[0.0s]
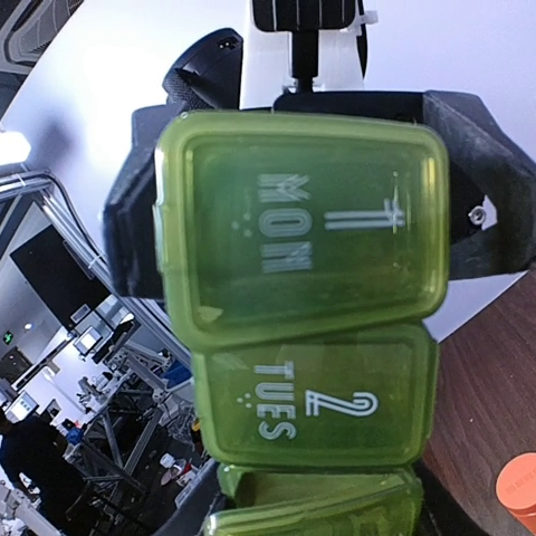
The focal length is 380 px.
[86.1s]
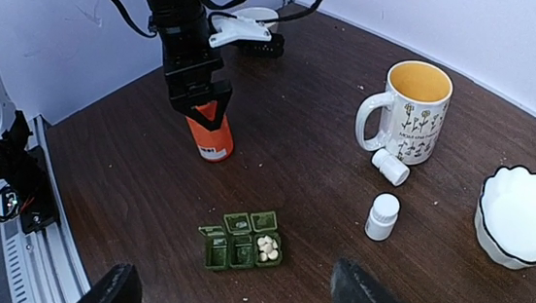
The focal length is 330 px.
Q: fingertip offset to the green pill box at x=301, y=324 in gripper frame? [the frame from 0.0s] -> Left: 0.3cm / up: 5.4cm / back: 1.1cm
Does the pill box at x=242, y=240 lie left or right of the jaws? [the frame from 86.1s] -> Right
